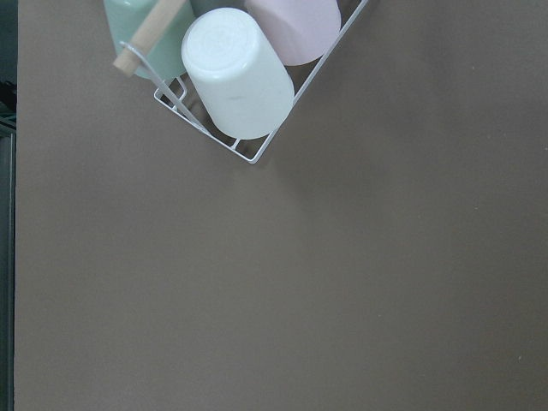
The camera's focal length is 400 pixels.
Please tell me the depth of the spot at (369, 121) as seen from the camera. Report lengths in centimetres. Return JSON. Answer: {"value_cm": 40.5}
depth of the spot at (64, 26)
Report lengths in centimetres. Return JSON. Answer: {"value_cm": 44.9}
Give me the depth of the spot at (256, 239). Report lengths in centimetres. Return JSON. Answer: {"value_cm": 40.4}
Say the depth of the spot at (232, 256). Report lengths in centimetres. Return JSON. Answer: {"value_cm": 40.4}
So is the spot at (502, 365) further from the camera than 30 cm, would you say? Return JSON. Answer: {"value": true}
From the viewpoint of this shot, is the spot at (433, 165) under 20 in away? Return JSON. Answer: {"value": true}
